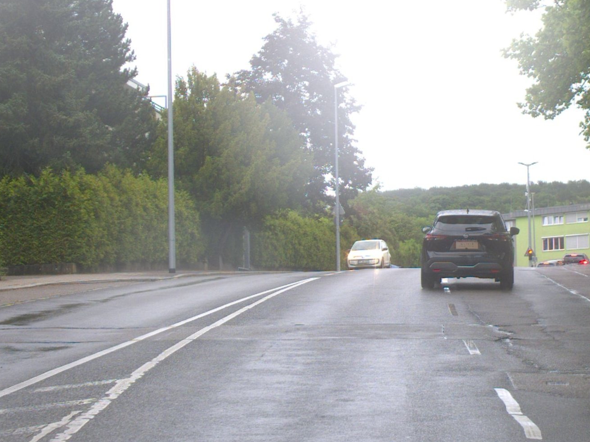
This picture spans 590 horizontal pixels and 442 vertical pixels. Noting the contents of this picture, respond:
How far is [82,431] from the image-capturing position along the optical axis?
10.6 m

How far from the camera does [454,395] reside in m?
12.7

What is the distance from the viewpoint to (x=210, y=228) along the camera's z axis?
6084 cm

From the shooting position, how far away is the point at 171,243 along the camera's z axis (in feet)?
181

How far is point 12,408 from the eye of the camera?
12.1 meters

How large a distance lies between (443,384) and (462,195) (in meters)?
16.4

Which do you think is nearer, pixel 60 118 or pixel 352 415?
pixel 352 415

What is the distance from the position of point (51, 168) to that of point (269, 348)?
103ft

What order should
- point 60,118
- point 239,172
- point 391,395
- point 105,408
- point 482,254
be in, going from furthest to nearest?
point 239,172, point 60,118, point 482,254, point 391,395, point 105,408

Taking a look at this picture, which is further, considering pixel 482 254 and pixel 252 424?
pixel 482 254

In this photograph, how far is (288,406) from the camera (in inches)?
473

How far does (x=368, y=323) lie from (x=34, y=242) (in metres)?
25.4

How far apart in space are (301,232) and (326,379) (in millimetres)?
64691

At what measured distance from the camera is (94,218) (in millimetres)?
44800

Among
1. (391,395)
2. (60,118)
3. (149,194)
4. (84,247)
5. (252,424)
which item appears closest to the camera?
(252,424)

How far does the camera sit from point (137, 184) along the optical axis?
50824mm

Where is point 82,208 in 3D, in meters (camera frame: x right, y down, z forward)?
(-6.14, -0.37, 44.54)

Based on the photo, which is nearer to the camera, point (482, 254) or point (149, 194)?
point (482, 254)

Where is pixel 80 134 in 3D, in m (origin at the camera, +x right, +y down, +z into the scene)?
(-6.67, -2.69, 48.12)

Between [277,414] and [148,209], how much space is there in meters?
39.8

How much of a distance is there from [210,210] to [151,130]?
4.03 meters

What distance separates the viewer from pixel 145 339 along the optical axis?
18.6 m

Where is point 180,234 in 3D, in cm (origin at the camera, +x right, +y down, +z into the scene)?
(-422, 49, 5672)
